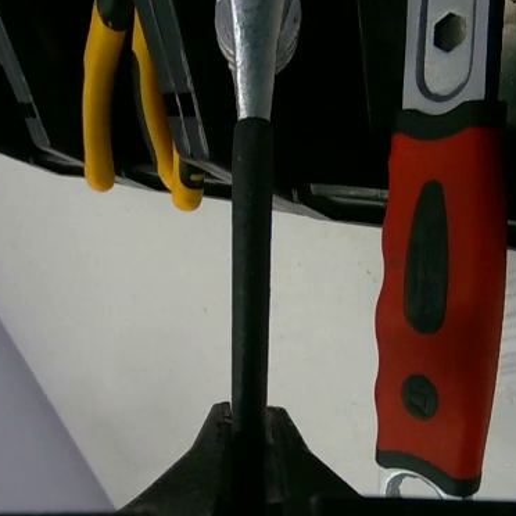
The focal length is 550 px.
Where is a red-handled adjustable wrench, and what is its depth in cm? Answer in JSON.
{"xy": [443, 296], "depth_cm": 14.4}
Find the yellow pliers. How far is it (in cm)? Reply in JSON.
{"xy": [115, 14], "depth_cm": 21.4}
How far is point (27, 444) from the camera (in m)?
0.93
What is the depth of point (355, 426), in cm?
30.6
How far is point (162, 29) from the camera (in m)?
0.15
